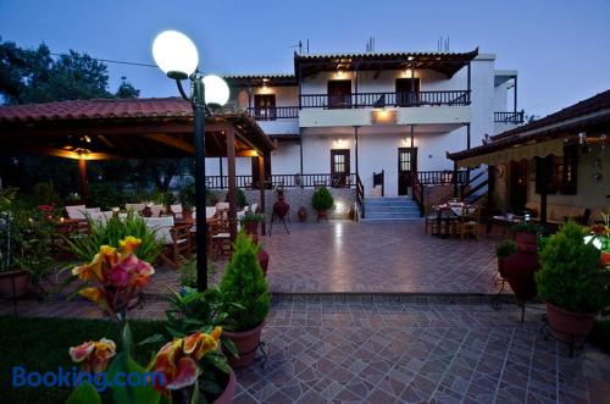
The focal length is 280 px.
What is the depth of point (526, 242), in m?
3.45
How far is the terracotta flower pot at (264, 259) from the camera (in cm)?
382.9
